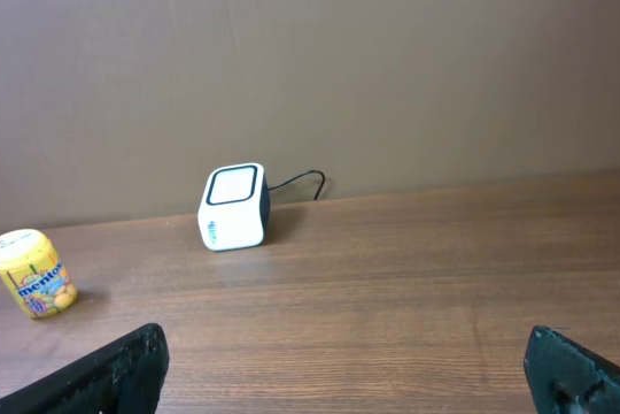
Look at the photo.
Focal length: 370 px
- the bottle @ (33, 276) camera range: 43 cm
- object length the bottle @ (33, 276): 11 cm
